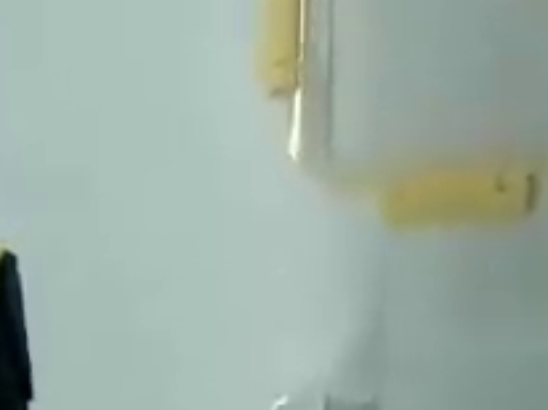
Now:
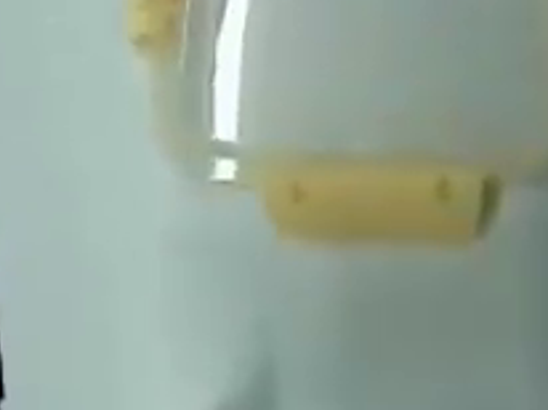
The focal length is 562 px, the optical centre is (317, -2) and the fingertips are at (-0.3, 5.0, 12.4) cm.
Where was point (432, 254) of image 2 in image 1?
[493, 231]
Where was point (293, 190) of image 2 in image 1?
[396, 191]
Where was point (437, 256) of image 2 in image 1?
[497, 233]
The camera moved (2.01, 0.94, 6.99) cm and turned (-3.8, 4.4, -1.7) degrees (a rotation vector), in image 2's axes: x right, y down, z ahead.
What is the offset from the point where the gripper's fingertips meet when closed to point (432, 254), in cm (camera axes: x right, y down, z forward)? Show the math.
Same point in image 1: (493, 231)
Lens distortion: too large to triangulate
Depth ≈ 15.2 cm
Right of the camera ≈ 3.4 cm
Down from the camera ≈ 7.6 cm
Offset = (right, down, depth) - fingertips = (3.4, 7.6, 15.2) - (-0.3, 5.0, 12.4) = (3.7, 2.6, 2.8) cm
Between the fingers? no
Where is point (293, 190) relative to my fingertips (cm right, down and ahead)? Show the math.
Same point in image 1: (396, 191)
Lens distortion: too large to triangulate
Depth ≈ 16.4 cm
Right of the camera ≈ -0.7 cm
Down from the camera ≈ 5.8 cm
Offset = (right, down, depth) - fingertips = (-0.7, 5.8, 16.4) - (-0.3, 5.0, 12.4) = (-0.4, 0.8, 4.0) cm
Between the fingers? no
